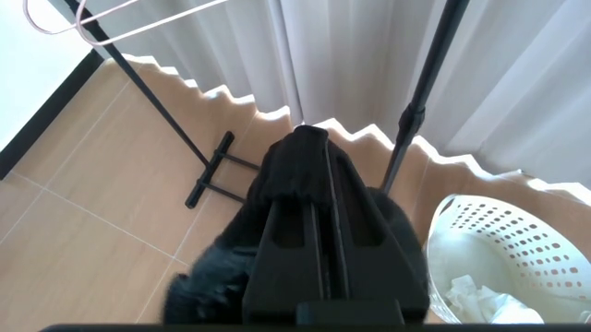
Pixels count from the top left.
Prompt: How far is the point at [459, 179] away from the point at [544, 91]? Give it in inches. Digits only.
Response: 20.2

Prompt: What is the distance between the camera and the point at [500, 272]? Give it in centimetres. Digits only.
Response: 104.1

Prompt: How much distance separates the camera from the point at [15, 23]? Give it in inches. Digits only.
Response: 54.8

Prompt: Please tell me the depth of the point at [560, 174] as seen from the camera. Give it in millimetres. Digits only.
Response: 1059

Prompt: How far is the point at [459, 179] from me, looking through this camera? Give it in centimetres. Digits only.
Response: 124.8

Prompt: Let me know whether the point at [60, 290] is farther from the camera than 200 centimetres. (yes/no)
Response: no

